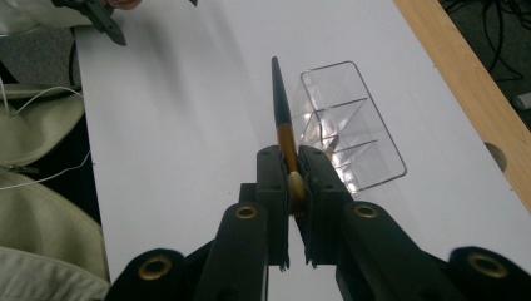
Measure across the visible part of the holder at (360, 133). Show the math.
True span: about 14.8 cm
Edge pixels: (310, 71), (369, 188)
Span in the image = sqrt((369 - 310)^2 + (188 - 71)^2) = 131 px
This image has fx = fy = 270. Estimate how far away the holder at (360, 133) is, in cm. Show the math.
Distance from the camera = focal length * true span / span in the image = 270 * 14.8 / 131 = 30.5 cm
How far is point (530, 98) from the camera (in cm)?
120.6
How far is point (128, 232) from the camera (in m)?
0.31
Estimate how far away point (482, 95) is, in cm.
42.4
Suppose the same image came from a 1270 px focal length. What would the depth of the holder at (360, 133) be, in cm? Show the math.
Distance from the camera = focal length * true span / span in the image = 1270 * 14.8 / 131 = 143.5 cm
